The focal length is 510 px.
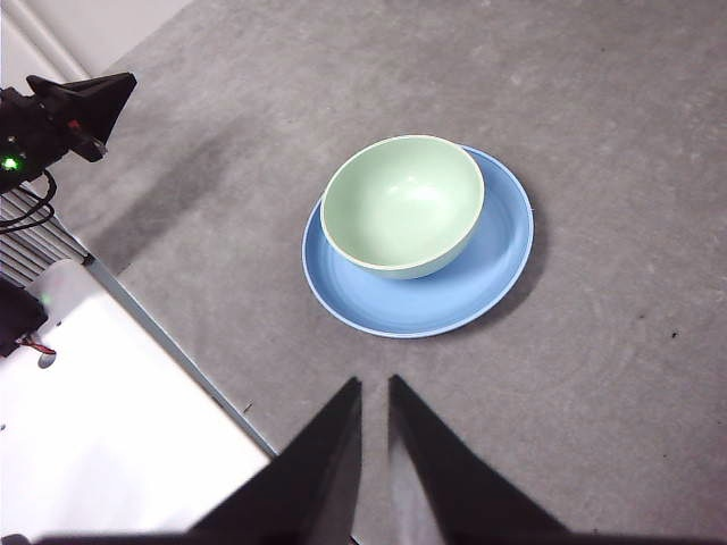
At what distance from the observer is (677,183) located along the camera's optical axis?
42.8 centimetres

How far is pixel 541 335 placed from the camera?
39.2 centimetres

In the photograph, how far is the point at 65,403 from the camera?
46.4 centimetres

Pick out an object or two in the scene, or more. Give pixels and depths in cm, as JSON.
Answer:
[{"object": "plate", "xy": [499, 256], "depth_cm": 43.0}, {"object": "bowl", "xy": [401, 206], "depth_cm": 47.0}, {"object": "green light", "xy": [10, 164], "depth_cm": 41.9}]

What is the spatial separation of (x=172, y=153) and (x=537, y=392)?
481 millimetres

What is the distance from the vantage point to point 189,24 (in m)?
0.738

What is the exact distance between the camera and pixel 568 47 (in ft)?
1.763

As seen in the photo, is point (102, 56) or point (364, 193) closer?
point (364, 193)

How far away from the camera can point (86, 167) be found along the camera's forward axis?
629 millimetres

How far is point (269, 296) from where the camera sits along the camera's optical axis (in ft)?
1.550

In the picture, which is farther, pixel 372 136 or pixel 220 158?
pixel 220 158

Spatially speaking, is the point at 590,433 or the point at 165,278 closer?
the point at 590,433

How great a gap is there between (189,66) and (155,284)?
33.6cm

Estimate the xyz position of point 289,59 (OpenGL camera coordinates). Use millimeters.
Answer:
(-104, 264, -642)

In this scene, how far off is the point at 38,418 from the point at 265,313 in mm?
224

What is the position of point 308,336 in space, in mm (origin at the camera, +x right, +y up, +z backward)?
(-56, -57, -442)

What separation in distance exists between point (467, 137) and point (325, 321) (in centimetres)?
23.2

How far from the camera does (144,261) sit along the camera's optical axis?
1.736 ft
